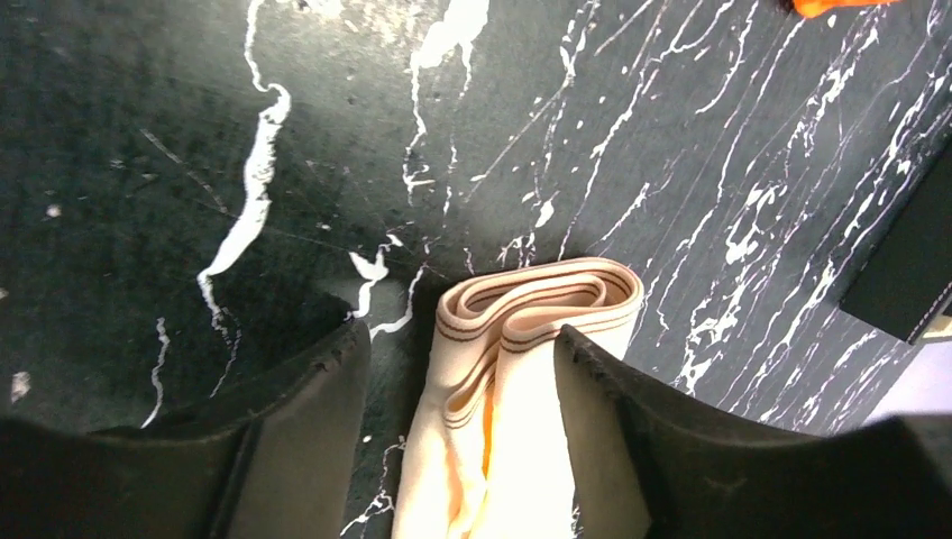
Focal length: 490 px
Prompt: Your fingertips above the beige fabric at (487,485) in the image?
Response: Yes.

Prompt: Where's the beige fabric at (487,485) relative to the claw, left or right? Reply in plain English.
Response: To line up with the beige fabric at (487,485), the gripper must shift right.

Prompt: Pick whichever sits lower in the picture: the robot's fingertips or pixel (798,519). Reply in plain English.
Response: In the picture, pixel (798,519) appears lower than the robot's fingertips.

